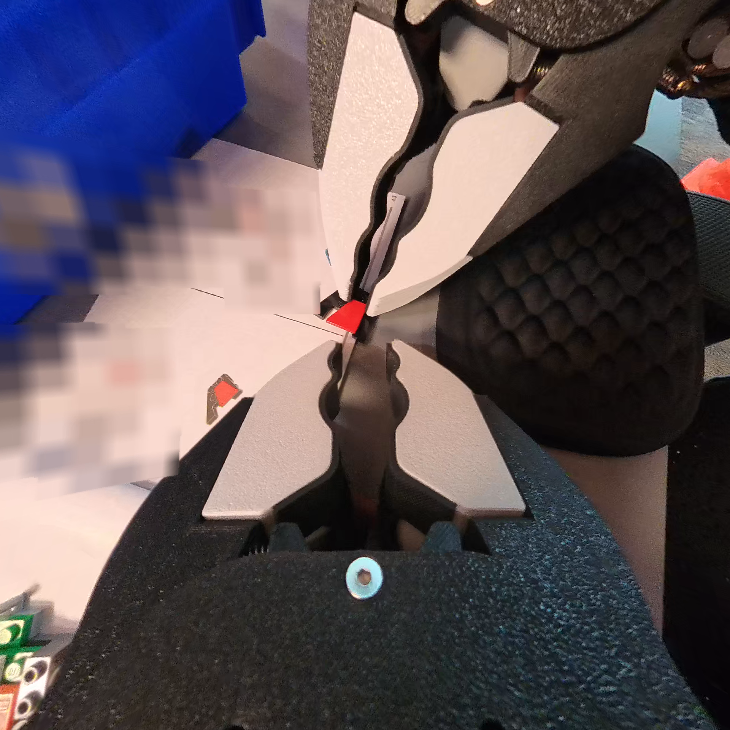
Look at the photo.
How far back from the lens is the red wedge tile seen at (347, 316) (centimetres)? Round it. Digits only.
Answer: 15
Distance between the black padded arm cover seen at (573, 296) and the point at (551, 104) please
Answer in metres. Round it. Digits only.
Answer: 0.09
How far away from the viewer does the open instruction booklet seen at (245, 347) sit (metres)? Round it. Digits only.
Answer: 0.15
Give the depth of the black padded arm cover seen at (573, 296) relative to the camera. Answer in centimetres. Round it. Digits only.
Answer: 15
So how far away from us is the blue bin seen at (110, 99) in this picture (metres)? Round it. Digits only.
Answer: 0.12
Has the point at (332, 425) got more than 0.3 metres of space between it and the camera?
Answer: no
